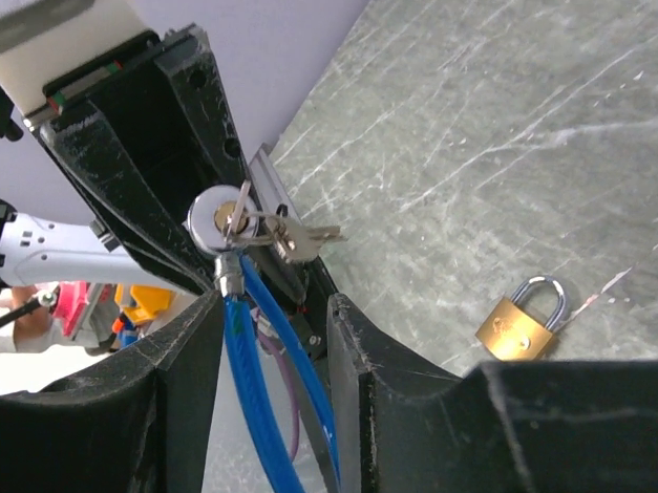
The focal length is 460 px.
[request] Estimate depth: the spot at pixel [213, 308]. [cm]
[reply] Roughly 12.8 cm
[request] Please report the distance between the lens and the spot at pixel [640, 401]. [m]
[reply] Roughly 0.034 m
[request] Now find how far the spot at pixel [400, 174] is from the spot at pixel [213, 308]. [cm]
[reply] Roughly 40.9 cm
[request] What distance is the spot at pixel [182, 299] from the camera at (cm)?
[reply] Roughly 85.0 cm
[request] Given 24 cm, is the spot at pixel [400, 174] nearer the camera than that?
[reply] No
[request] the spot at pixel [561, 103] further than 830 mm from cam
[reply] No
